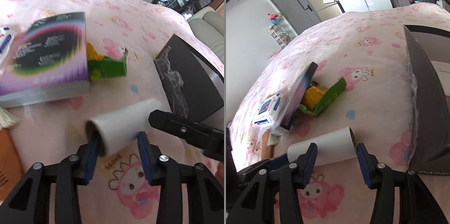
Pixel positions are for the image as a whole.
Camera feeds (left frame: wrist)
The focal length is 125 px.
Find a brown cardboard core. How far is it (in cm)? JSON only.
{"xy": [118, 127], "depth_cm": 11.9}
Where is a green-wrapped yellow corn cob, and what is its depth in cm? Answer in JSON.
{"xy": [104, 64], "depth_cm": 16.3}
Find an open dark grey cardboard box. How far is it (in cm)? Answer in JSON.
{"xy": [189, 78], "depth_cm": 21.5}
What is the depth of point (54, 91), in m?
0.111
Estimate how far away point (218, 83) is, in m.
0.383
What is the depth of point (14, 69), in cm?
11.1
